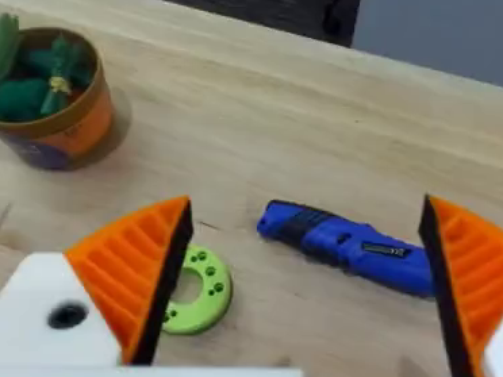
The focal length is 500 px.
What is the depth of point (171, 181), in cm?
55.9
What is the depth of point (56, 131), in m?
0.51
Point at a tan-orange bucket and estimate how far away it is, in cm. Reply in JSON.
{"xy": [53, 141], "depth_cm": 52.2}
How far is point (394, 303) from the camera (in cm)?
49.9
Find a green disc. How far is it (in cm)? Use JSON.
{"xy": [191, 316], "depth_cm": 47.1}
